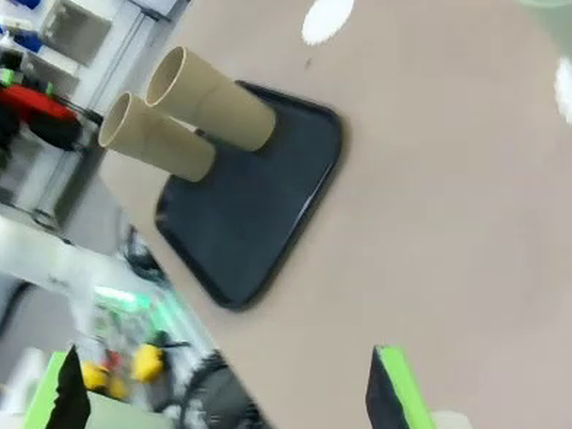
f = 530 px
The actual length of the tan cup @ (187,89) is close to 0.168 metres.
